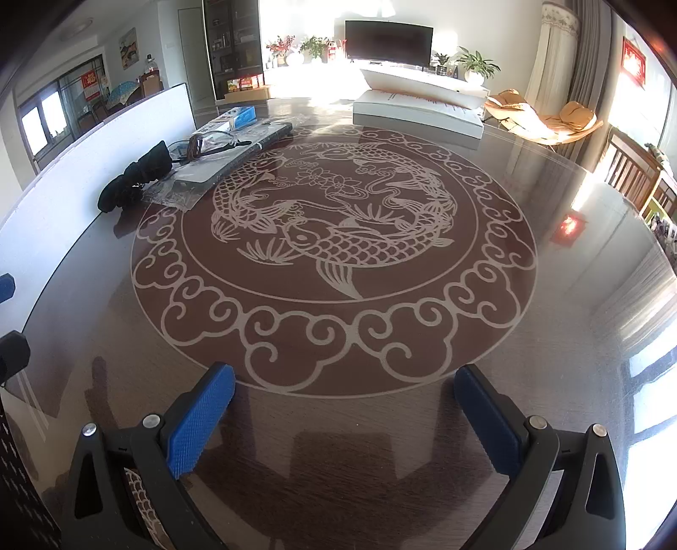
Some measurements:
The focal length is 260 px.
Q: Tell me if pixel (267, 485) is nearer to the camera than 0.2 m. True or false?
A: True.
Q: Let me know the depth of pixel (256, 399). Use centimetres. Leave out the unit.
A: 10.3
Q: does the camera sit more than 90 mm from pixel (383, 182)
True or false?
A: True.
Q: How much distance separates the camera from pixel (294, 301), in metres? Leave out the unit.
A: 0.134
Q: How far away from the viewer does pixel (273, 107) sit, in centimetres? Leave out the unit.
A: 38.1
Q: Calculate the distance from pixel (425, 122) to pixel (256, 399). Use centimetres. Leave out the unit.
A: 39.8
